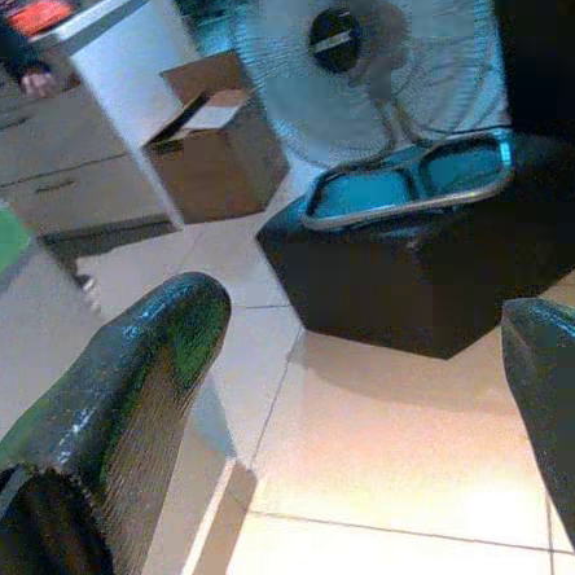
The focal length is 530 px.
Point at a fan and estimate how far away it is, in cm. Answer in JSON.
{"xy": [361, 47], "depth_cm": 77.1}
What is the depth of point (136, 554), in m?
0.072
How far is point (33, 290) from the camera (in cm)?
63.7
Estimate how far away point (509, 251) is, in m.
0.935
